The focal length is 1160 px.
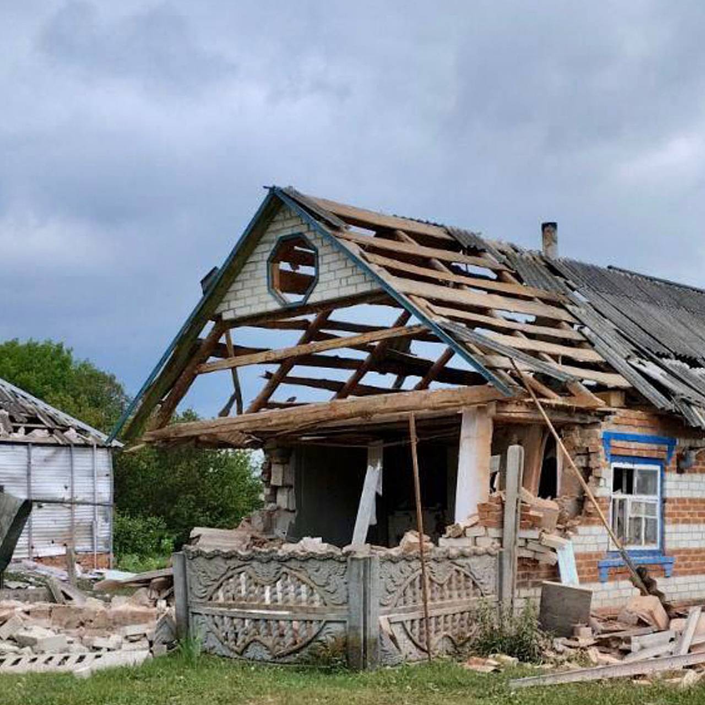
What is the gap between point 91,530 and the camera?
29312mm

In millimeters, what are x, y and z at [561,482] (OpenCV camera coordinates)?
(2640, 1645, 14641)

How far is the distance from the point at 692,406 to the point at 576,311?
2.52m

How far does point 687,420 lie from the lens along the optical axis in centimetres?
1504

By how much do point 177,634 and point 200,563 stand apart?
0.83 metres

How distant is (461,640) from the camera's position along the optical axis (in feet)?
38.8

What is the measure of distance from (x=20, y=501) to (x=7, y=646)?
5.36ft

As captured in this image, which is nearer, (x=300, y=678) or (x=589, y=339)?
(x=300, y=678)

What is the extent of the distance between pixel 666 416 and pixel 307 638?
23.1ft

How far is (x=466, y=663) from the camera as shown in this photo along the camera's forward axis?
1119 centimetres

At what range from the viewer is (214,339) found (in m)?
17.8

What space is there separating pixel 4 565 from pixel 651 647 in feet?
22.3

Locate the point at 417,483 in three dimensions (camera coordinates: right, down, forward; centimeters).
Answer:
(63, 127, 1125)

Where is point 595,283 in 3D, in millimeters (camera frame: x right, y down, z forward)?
(4058, -1147, 19391)

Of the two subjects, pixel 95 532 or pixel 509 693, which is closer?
pixel 509 693

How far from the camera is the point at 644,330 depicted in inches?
711

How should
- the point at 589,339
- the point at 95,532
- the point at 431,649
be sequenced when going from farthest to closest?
the point at 95,532 > the point at 589,339 > the point at 431,649

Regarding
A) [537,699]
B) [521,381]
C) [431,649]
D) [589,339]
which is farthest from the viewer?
[589,339]

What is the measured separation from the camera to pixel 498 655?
37.9ft

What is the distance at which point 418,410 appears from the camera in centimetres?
1452

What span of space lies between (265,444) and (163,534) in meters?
17.6

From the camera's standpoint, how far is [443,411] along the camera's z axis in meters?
14.3
